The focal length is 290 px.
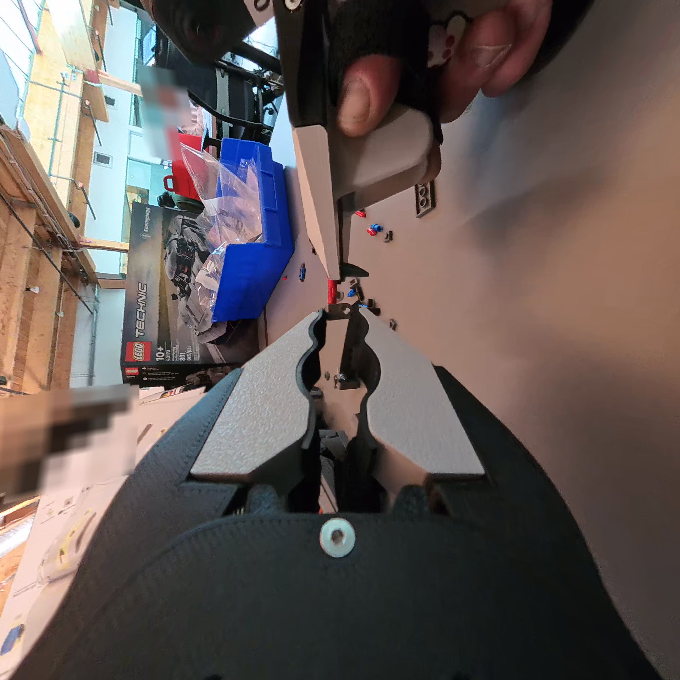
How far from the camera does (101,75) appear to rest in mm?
4913

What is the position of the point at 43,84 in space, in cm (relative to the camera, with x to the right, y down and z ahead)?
(-477.9, -412.2, 460.2)

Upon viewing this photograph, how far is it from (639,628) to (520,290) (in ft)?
0.468

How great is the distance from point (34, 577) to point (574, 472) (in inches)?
26.42

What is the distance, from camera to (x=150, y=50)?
202.4cm

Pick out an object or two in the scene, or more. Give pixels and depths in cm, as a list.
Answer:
- dark set box (173, 294): 61.7 cm
- desk (551, 331): 13.6 cm

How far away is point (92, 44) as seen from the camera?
4813 mm

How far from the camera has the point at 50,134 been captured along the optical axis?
4660 mm

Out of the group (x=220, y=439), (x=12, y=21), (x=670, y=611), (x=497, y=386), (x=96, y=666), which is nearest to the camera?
(x=96, y=666)

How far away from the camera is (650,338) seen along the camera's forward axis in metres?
0.107

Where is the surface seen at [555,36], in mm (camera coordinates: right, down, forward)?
(101, -142, 134)

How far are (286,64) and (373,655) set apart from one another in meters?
0.165

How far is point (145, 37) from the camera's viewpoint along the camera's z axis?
2.034 metres

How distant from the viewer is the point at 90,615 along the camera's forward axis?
0.144 ft

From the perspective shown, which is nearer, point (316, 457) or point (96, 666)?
point (96, 666)

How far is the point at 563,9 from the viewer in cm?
12.5

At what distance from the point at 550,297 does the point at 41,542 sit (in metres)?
0.718

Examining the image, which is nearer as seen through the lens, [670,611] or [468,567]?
[468,567]
